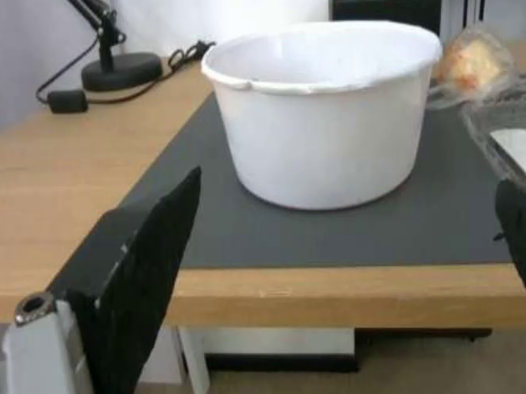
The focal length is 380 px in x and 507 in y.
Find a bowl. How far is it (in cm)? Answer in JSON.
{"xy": [326, 113], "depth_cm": 30.3}
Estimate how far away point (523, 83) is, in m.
0.554
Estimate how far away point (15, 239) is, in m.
0.340
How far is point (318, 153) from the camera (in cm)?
31.7
